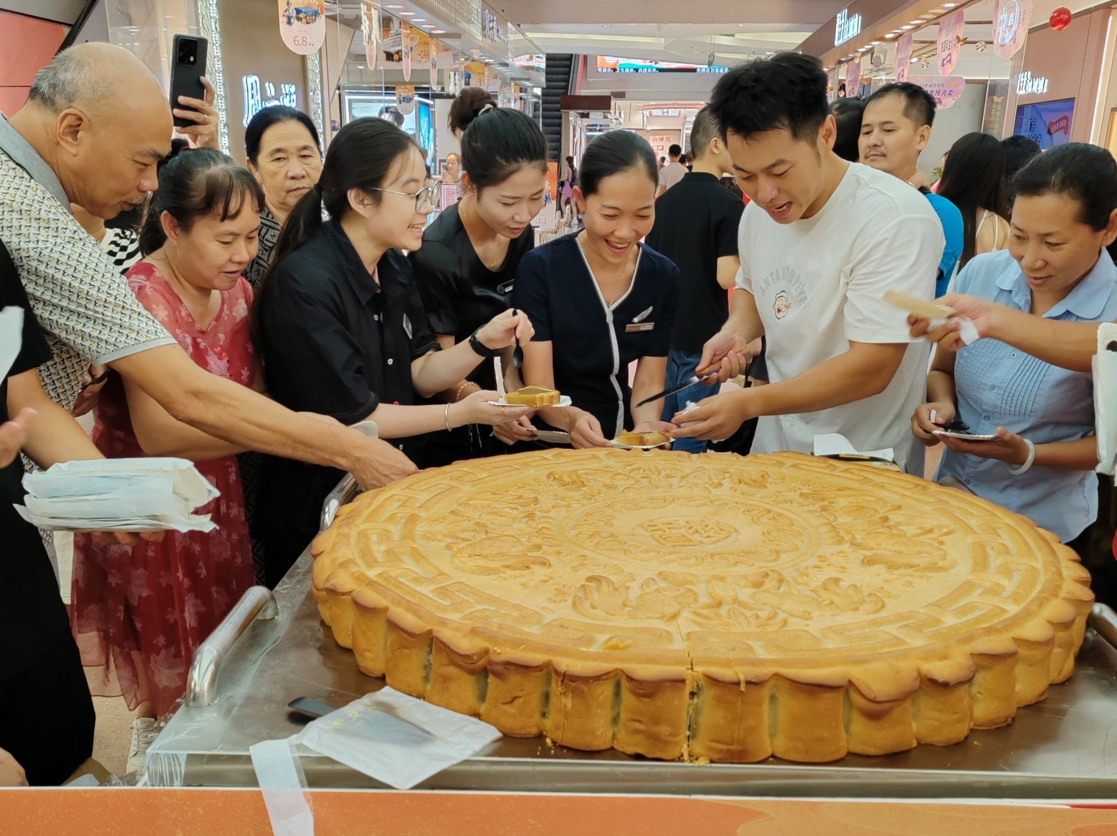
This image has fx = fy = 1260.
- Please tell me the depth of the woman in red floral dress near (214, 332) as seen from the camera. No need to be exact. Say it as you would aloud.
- eight feet
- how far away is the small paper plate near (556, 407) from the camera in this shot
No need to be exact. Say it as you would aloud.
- eight feet
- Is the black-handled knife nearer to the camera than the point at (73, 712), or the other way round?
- the point at (73, 712)
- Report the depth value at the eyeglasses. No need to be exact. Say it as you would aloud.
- eight feet
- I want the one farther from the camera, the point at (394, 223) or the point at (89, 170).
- the point at (394, 223)
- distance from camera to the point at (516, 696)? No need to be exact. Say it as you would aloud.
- five feet
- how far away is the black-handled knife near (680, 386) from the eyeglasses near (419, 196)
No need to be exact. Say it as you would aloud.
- two feet
